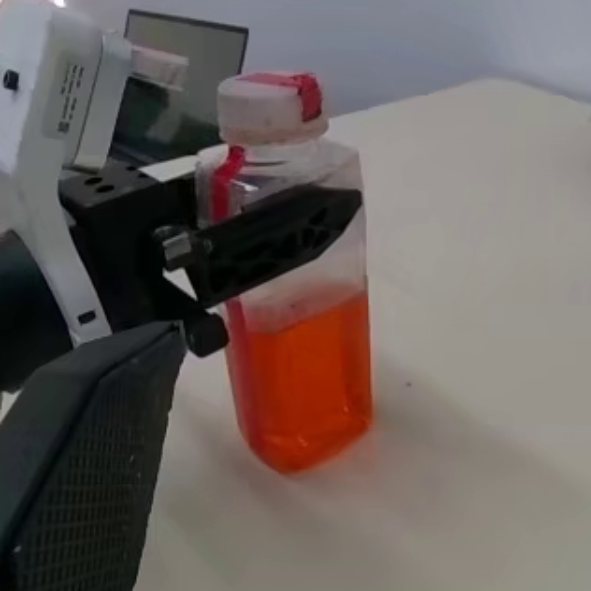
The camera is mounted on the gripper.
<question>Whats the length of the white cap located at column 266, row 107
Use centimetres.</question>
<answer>3.9 cm, roughly.</answer>
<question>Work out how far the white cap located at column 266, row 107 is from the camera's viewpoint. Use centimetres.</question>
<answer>I'd say 26.3 cm.</answer>
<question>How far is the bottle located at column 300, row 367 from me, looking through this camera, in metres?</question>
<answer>It's 0.301 m away.</answer>
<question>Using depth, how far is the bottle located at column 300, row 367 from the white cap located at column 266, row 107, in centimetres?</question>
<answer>10.5 cm</answer>
